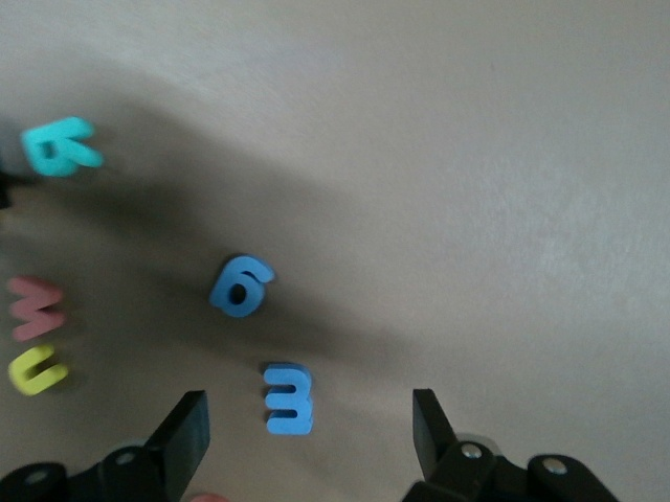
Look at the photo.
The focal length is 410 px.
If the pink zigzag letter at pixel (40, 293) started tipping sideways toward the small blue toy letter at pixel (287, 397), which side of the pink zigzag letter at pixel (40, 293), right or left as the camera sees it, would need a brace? Right.
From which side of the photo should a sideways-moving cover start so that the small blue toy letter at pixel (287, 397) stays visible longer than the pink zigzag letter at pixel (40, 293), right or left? Left.
